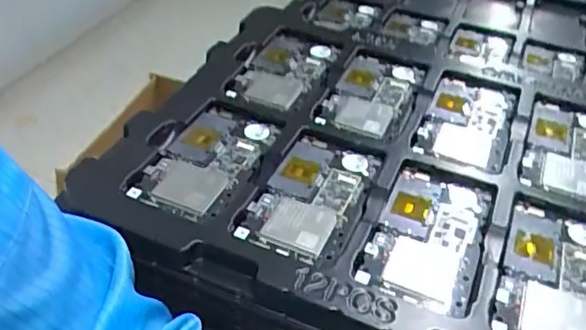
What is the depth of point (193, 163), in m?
0.421
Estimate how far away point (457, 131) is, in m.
0.483
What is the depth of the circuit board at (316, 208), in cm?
40.8
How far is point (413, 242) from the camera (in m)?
0.385
